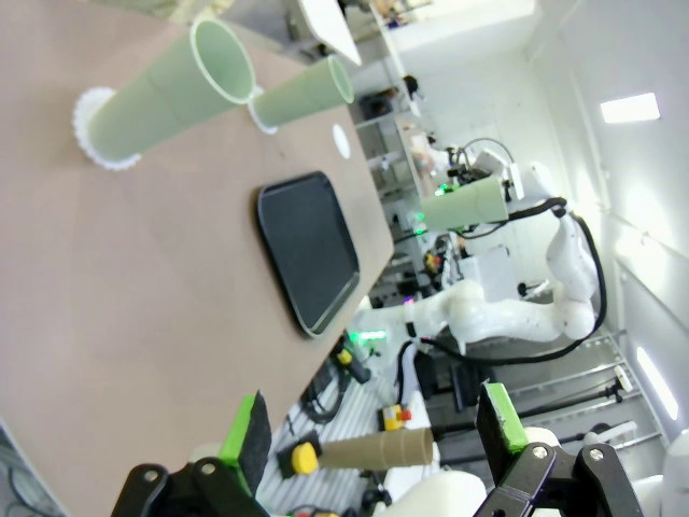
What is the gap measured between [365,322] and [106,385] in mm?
951

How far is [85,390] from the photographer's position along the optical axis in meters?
0.267

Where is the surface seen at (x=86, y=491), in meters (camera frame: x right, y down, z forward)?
(-0.210, 0.184, 0.231)

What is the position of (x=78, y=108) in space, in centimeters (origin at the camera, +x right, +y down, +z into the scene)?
(-26.7, -15.7, 30.8)

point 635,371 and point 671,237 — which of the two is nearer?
point 671,237

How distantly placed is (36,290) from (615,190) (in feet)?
14.663

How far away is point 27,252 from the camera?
0.243 m

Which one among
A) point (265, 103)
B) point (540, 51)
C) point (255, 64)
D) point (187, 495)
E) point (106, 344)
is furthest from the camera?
point (540, 51)

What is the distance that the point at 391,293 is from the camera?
304.6 cm

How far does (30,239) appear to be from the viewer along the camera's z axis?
0.248 metres

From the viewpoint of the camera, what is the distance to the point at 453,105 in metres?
4.795

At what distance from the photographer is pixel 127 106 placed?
29.1 centimetres

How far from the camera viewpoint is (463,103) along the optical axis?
4.742 meters

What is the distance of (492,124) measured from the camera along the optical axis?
469.6 centimetres

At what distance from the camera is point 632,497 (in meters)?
0.066

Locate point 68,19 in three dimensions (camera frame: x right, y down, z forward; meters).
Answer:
(-0.305, -0.271, 0.292)

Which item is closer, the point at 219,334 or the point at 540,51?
the point at 219,334

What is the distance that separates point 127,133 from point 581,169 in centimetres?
494.1

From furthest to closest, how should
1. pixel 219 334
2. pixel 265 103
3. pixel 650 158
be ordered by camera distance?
1. pixel 650 158
2. pixel 265 103
3. pixel 219 334

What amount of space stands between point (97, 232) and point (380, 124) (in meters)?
4.239

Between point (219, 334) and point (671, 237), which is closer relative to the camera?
point (219, 334)

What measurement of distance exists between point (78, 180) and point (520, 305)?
1.078 m

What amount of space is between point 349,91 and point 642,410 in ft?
13.854
